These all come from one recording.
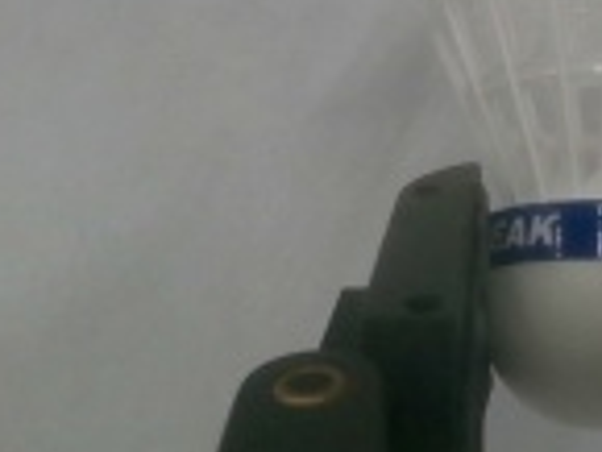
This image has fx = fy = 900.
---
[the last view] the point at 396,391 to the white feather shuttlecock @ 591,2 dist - 4.0 centimeters
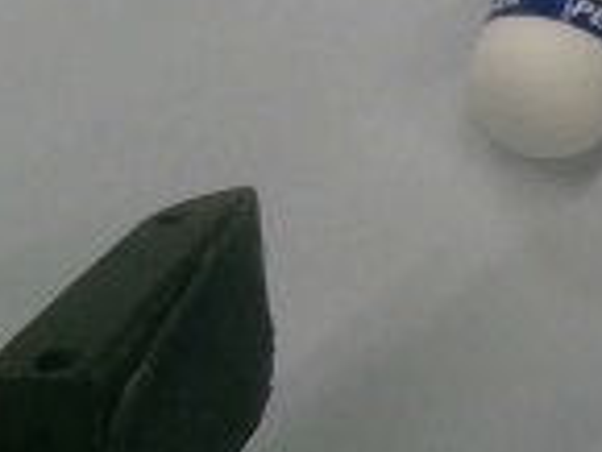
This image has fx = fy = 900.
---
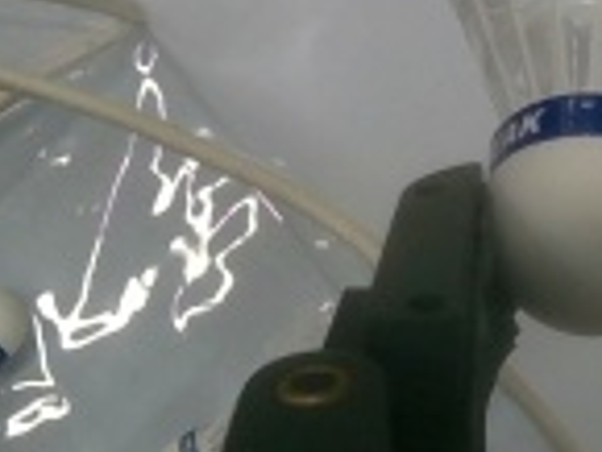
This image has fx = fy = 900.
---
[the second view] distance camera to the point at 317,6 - 16.4 centimeters
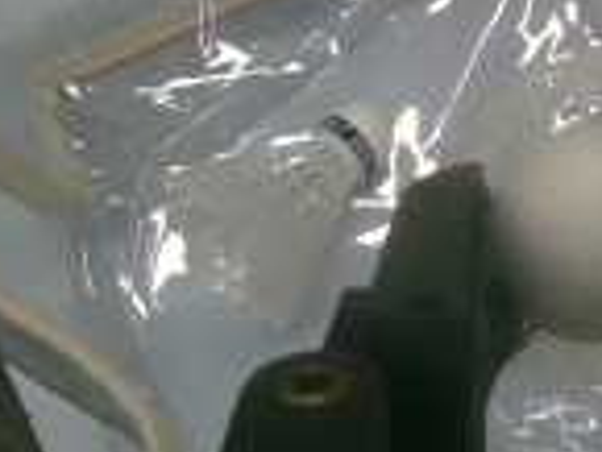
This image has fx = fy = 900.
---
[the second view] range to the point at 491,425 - 12.7 centimeters
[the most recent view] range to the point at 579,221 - 9.1 centimeters
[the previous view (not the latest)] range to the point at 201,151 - 16.4 centimeters
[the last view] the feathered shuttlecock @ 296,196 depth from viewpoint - 30.3 centimeters
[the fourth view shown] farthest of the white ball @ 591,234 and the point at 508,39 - The point at 508,39
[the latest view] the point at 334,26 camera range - 34.9 centimeters
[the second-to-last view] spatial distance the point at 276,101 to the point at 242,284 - 7.5 centimeters
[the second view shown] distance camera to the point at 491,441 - 12.6 centimeters
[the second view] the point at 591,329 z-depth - 13.4 centimeters
